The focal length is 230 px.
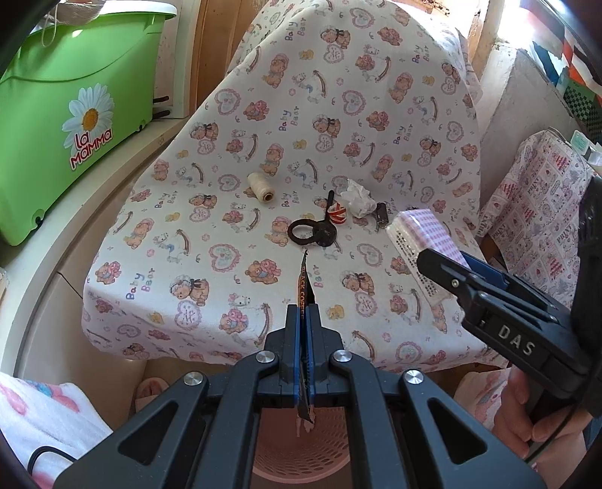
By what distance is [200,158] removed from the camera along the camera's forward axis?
0.29m

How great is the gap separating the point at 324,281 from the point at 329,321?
0.04 meters

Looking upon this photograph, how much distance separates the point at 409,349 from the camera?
7.66 inches

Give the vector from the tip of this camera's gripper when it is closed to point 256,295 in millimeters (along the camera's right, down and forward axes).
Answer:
(-38, 5, 74)

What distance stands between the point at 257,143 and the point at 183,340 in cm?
26.5

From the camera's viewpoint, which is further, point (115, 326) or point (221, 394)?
point (115, 326)

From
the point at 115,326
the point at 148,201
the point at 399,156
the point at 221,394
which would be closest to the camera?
the point at 221,394

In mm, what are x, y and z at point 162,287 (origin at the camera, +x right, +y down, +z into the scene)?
(-127, 33, 185)

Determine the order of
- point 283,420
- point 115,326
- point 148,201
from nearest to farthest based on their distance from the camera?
point 115,326 → point 148,201 → point 283,420

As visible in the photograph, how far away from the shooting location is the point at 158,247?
0.698 ft

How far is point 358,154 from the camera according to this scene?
309 millimetres

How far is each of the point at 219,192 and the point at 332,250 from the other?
0.17 metres

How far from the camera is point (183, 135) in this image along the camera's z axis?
0.796ft

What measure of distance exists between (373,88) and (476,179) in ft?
0.78

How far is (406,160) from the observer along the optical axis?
1.037ft

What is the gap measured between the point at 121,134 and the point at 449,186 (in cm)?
59.4

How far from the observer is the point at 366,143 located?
295 mm

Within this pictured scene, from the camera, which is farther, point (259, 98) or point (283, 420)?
point (283, 420)

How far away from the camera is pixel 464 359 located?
0.691ft

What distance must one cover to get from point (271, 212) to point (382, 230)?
152 mm

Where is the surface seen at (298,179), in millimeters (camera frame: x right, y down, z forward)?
(-2, -106, 330)

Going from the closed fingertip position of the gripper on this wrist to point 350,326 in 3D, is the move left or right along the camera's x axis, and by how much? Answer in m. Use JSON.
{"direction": "right", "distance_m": 0.047}

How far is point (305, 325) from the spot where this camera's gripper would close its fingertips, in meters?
0.03

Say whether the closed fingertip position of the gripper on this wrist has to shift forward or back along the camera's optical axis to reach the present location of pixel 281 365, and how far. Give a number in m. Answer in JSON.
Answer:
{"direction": "back", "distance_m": 0.055}

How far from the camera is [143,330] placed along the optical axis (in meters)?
0.23

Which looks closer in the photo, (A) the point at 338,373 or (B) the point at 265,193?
(A) the point at 338,373

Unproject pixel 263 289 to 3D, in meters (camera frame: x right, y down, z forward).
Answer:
(-0.033, 0.035, 0.210)
